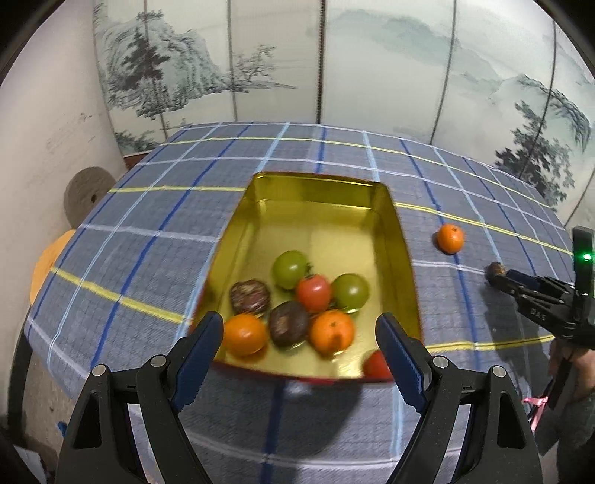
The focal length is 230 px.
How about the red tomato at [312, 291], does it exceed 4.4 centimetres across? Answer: Nope.
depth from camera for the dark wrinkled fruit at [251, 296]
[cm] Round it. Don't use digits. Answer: Twenty centimetres.
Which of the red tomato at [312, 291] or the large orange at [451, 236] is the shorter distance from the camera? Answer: The red tomato.
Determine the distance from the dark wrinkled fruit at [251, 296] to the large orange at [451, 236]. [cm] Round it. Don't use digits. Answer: Twenty-five centimetres.
